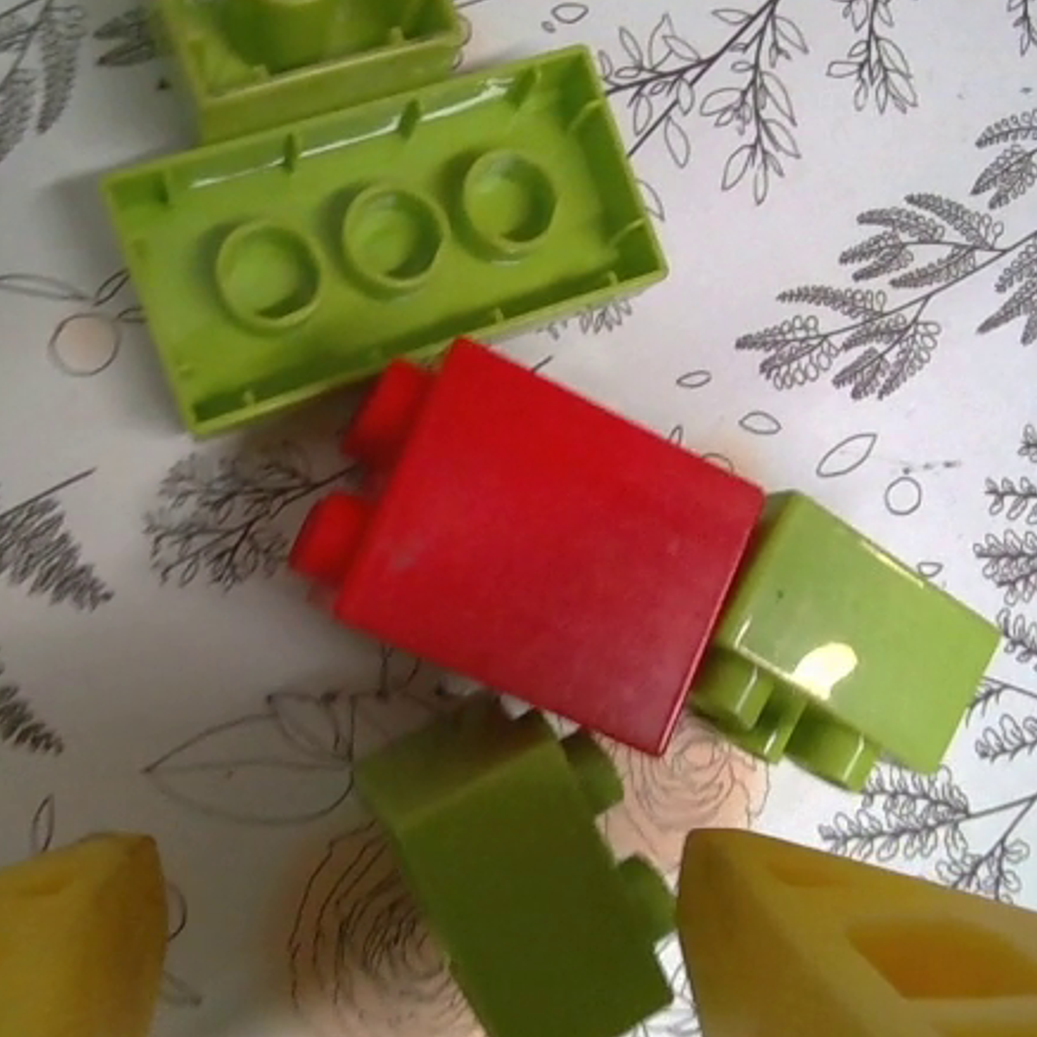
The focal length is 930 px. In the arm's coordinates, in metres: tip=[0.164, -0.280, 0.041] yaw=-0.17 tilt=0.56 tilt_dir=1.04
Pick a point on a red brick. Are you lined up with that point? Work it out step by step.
Red brick: pixel (539, 546)
Spot straight below the gripper: (422, 873)
Offset right in the image ≈ 0.012 m
Offset up in the image ≈ 0.033 m
Image right, in the arm's axes = (cos(yaw), sin(yaw)) = (cos(-0.17), sin(-0.17)) = (0.986, -0.169)
Image up, in the arm's axes = (-sin(yaw), cos(yaw)) = (0.169, 0.986)
Move = offset right · image right + offset up · image up = 0.012 · (0.986, -0.169) + 0.033 · (0.169, 0.986) = (0.017, 0.031) m
Target = tip + move = (0.164, -0.280) + (0.017, 0.031) = (0.181, -0.249) m
Distance to move = √(0.017² + 0.031²) = 0.035 m
Lined up (within 0.02 m)? 0.035 ≥ 0.02, so no
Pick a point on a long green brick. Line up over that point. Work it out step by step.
Long green brick: pixel (387, 238)
Spot straight below the gripper: (422, 873)
Offset right in the image ≈ 0.001 m
Offset up in the image ≈ 0.073 m
Image right, in the arm's axes = (cos(yaw), sin(yaw)) = (cos(-0.17), sin(-0.17)) = (0.986, -0.169)
Image up, in the arm's axes = (-sin(yaw), cos(yaw)) = (0.169, 0.986)
Move = offset right · image right + offset up · image up = 0.001 · (0.986, -0.169) + 0.073 · (0.169, 0.986) = (0.013, 0.072) m
Target = tip + move = (0.164, -0.280) + (0.013, 0.072) = (0.177, -0.208) m
Distance to move = √(0.013² + 0.072²) = 0.073 m
Lined up before moving (within 0.02 m)? 0.073 ≥ 0.02, so no
